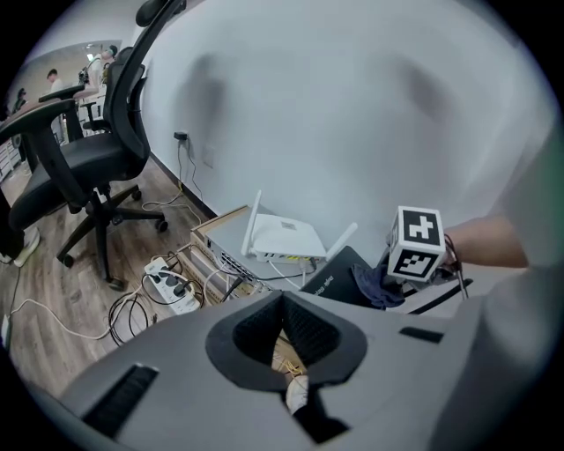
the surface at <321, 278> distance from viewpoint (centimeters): 23.0
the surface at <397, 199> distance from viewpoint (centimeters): 28.2
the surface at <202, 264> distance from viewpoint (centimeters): 32.3
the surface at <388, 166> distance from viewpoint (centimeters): 26.3
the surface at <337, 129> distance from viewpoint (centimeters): 28.3
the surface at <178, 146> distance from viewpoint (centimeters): 63.9
